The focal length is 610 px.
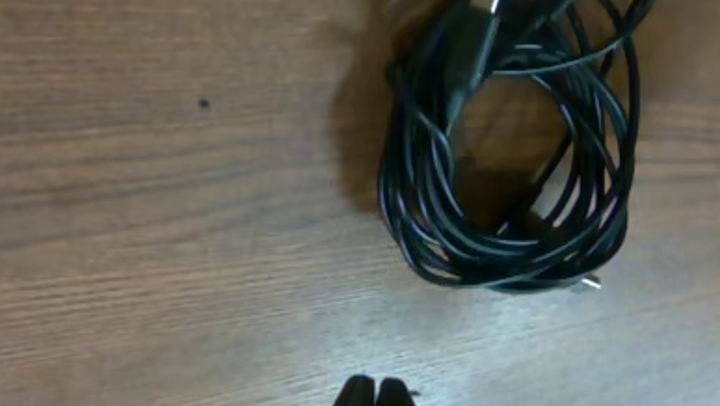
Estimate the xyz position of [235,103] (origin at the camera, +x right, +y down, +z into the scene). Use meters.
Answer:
(-0.037, -0.030, 0.181)

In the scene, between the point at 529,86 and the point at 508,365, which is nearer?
the point at 529,86

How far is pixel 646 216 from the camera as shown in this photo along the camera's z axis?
0.284 metres

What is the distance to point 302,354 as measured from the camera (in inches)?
8.48

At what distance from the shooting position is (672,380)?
0.333 m

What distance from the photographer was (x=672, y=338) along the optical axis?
322mm

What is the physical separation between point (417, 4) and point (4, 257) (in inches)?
5.65

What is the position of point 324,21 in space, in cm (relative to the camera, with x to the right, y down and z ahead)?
(-1.1, -5.6, 18.7)

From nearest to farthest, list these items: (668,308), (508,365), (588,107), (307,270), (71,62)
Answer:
(71,62) → (307,270) → (588,107) → (508,365) → (668,308)

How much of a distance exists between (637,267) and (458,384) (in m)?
0.111

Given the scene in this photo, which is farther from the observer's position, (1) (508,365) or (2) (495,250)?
(1) (508,365)

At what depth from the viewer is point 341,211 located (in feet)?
0.680

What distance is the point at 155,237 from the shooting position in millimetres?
181

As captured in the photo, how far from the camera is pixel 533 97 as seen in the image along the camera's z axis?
0.233m

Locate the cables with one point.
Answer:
[516,120]

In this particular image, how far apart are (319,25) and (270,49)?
0.68 inches

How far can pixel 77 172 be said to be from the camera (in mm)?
167

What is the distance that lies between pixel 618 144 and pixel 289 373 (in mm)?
153
